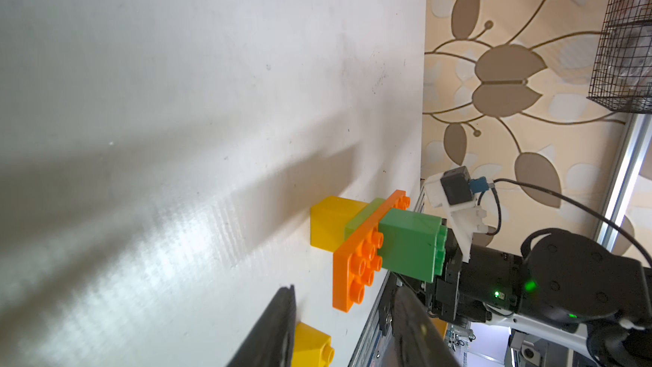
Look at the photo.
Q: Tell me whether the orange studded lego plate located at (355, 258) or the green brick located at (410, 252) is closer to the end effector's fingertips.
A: orange studded lego plate
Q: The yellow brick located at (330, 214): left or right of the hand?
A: left
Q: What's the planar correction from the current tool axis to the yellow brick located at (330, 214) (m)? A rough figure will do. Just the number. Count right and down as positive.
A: [-0.01, 0.03]
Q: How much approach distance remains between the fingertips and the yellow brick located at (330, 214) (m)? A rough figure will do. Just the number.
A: 0.09
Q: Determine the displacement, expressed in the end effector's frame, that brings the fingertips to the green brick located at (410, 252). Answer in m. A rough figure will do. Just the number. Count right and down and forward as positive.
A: [0.04, 0.04, 0.06]
